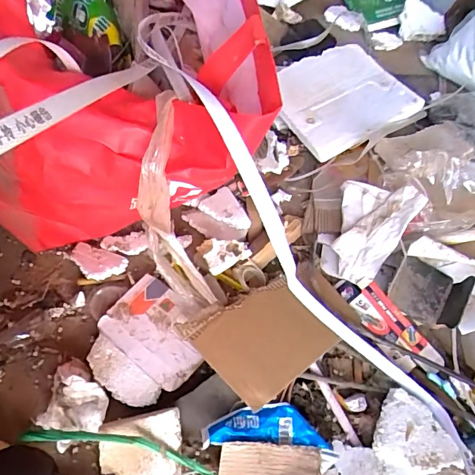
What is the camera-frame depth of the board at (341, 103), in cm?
58.4
